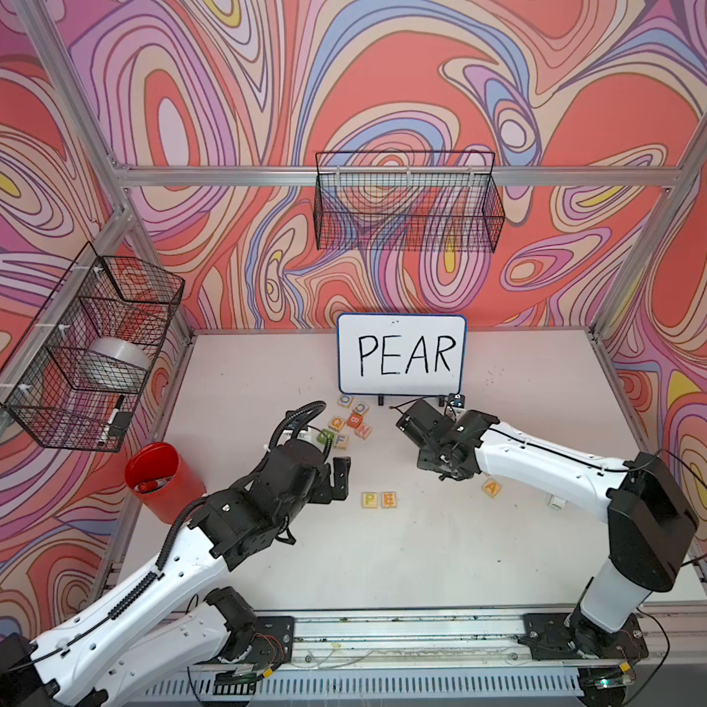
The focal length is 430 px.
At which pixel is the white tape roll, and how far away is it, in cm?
(111, 362), 70.7 cm
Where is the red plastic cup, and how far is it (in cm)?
(152, 469), 81.8 cm
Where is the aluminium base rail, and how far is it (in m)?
(473, 659), 0.738 m
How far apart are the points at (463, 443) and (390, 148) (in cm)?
64.5
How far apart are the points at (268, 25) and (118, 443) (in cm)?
74.7
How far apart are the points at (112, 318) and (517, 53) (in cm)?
87.6
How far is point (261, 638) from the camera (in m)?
0.74
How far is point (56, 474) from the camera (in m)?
0.77
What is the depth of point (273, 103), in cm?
82.7
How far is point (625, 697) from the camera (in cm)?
70.3
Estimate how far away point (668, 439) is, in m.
0.97
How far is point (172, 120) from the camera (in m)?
0.84
